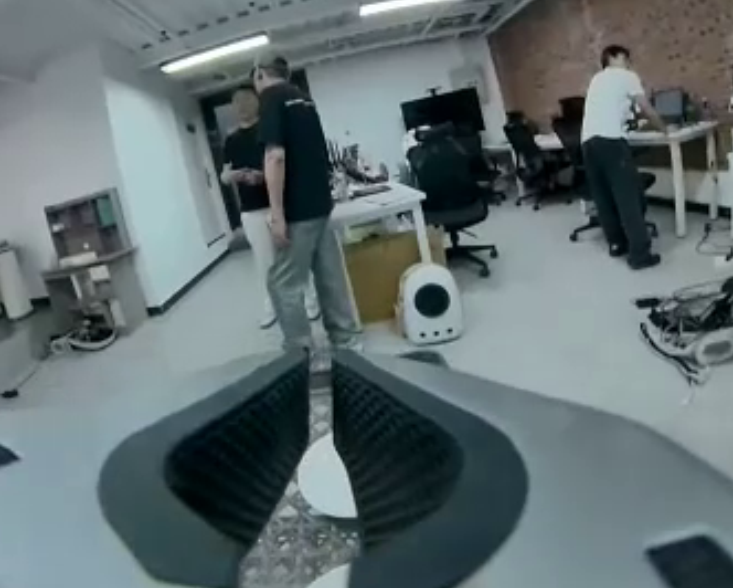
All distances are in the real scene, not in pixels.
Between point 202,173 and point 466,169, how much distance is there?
3688mm

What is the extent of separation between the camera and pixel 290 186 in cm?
140.2

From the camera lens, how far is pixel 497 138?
14.830 feet

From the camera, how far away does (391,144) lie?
14.497 feet

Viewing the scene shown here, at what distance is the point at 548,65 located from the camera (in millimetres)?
3191

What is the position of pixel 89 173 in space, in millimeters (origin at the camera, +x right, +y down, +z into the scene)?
(-2569, -961, 2318)

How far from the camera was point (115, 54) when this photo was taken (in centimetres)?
215.6

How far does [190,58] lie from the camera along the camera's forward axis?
2390mm

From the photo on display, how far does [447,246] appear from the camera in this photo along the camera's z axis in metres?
2.762

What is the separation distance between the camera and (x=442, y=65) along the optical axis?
4.078 metres

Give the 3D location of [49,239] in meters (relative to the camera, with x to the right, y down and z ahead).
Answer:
(-3.165, -0.323, 2.488)

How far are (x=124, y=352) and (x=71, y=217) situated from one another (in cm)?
150.0

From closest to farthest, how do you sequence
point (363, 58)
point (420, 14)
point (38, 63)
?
1. point (38, 63)
2. point (420, 14)
3. point (363, 58)

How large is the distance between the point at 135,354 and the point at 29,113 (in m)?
2.715

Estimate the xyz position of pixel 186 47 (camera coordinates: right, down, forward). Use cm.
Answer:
(-191.0, -252.7, 254.6)

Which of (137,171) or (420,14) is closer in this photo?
(137,171)

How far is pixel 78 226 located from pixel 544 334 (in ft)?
12.395

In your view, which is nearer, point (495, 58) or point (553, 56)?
point (553, 56)

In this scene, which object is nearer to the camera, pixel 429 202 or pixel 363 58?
pixel 429 202

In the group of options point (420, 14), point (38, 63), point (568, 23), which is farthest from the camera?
point (420, 14)

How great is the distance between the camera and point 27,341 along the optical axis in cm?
217.0

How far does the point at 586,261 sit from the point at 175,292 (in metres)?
3.649

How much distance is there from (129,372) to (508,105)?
5498mm
